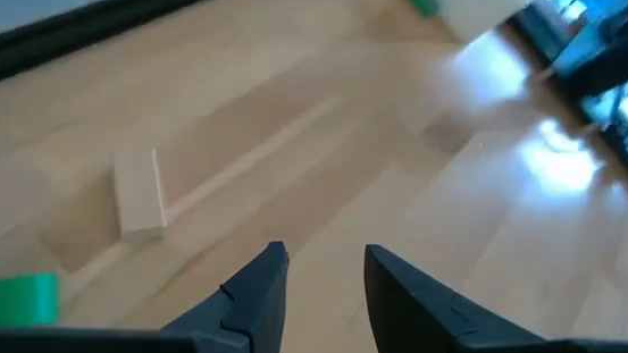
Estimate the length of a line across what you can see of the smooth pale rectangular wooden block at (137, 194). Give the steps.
True size: about 3.0 cm
Edges: (117, 197), (162, 191)
Size in pixels = sqrt((162 - 117)^2 + (197 - 191)^2) = 45 px
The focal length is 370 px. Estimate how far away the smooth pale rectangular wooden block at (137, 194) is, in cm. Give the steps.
Depth = focal length * true size / size in pixels = 370 * 3.0 / 45 = 24.7 cm
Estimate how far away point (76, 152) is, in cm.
27.3
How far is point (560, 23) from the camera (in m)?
0.601
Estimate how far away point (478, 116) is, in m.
0.487
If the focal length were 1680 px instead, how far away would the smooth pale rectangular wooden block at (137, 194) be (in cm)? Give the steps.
Depth = focal length * true size / size in pixels = 1680 * 3.0 / 45 = 112.0 cm
